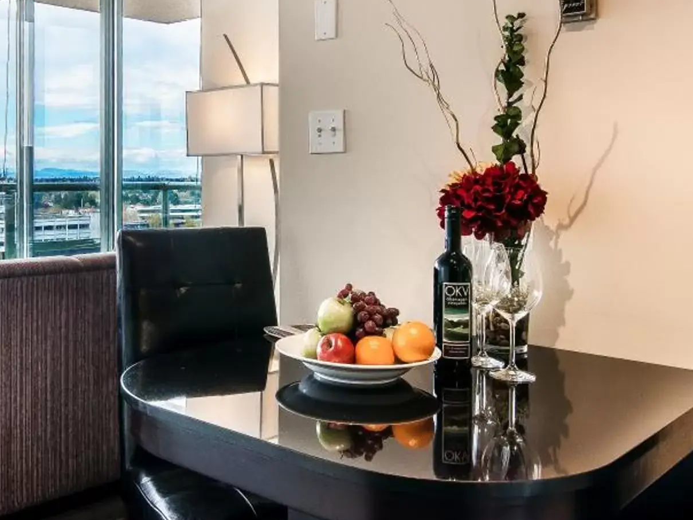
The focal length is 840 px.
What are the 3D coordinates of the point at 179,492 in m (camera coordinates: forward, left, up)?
(1.71, 0.35, -0.47)

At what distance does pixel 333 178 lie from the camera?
240 cm

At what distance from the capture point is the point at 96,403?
2.92 metres

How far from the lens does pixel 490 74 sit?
210cm

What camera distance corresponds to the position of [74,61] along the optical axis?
16.7ft

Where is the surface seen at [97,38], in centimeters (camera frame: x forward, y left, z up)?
(487, 152, 136)

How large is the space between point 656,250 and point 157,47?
345 centimetres

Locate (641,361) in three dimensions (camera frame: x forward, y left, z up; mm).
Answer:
(1960, -596, -206)

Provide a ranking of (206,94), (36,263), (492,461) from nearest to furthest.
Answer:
(492,461)
(36,263)
(206,94)

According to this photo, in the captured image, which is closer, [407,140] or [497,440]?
[497,440]

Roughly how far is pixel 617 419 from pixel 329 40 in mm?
1348

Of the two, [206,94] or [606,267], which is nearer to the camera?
[606,267]

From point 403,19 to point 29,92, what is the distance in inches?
155

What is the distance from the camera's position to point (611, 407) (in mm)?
1527

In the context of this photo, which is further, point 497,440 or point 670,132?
point 670,132

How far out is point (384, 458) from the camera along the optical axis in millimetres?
1148

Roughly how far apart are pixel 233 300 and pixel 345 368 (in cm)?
82

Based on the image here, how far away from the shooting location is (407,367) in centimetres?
147

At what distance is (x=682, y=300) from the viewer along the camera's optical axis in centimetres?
191

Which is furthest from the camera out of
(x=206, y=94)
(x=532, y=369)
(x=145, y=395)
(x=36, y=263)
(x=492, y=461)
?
(x=206, y=94)

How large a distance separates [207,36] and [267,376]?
3033 millimetres

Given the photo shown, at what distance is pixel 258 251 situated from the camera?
2.29 metres

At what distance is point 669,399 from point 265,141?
88.5 inches
